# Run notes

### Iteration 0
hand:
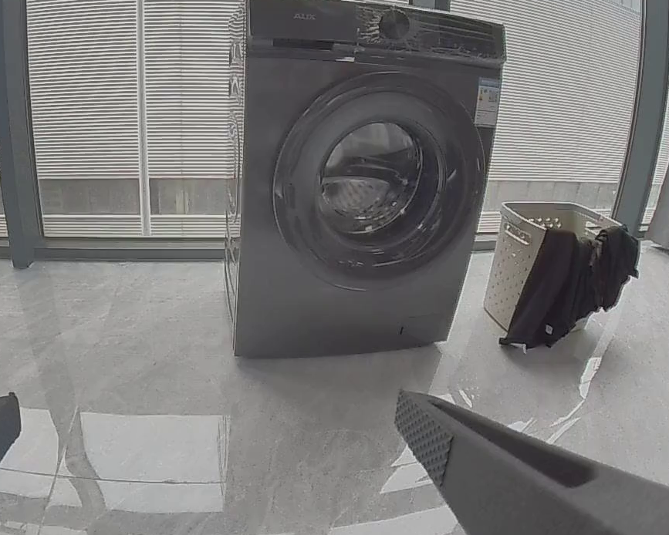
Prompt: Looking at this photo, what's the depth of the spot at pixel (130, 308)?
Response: Close to 108.1 centimetres.

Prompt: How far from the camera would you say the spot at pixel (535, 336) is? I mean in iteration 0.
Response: Roughly 116.6 centimetres.


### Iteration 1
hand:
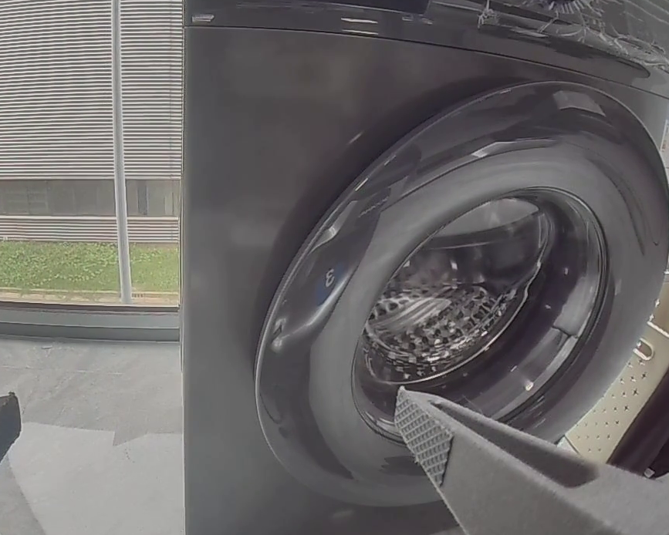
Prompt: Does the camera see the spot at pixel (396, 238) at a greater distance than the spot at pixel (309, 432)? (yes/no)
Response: no

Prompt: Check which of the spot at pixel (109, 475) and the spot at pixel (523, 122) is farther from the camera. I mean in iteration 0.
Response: The spot at pixel (523, 122) is the farther one.

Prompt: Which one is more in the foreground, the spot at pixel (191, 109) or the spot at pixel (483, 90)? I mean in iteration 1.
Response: The spot at pixel (191, 109) sits closer.

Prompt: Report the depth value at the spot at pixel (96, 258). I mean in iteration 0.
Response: Estimated at 128.2 centimetres.

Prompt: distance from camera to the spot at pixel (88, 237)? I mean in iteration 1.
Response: Depth: 87.4 centimetres.

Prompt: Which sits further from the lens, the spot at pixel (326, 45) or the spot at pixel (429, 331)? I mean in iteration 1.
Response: The spot at pixel (429, 331), I'd say.

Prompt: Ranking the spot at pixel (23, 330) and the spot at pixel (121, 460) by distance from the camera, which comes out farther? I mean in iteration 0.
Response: I think the spot at pixel (23, 330).

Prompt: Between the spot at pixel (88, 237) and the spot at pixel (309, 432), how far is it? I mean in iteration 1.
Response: 80.9 centimetres or so.

